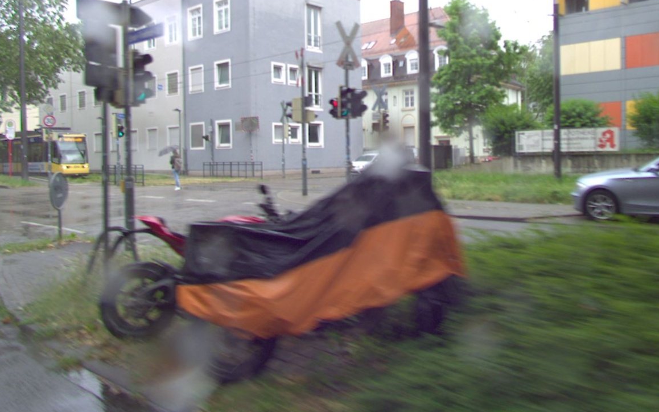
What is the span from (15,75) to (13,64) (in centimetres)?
328

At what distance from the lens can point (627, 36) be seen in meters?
23.9

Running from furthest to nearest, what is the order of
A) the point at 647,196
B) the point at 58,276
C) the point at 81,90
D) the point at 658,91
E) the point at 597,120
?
the point at 81,90 > the point at 58,276 > the point at 658,91 > the point at 597,120 > the point at 647,196

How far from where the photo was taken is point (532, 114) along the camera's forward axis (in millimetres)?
24051

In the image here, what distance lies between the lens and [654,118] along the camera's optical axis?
20.9 m

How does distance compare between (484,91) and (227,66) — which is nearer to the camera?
(484,91)

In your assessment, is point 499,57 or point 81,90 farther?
point 81,90

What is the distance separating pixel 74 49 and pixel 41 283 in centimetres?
1698

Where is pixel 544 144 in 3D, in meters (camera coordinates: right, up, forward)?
(8.56, 2.39, 22.15)

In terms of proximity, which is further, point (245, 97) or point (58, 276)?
point (245, 97)

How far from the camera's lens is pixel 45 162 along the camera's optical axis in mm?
37428

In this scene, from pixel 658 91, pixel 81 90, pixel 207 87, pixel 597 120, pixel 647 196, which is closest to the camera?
pixel 647 196

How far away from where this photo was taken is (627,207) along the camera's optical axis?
33.6 feet

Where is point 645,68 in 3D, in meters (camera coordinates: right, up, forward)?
(13.60, 5.76, 23.60)

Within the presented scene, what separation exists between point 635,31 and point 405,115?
3911 centimetres

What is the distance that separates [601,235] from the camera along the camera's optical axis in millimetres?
10486

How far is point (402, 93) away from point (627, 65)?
39.4 metres

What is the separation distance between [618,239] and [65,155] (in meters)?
35.1

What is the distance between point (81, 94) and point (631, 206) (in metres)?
50.3

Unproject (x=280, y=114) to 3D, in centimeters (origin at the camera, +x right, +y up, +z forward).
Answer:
(-317, 583, 3686)

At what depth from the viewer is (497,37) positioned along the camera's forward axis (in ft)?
90.8

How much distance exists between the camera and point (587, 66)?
2526 centimetres

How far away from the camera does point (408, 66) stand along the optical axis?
61.8 meters
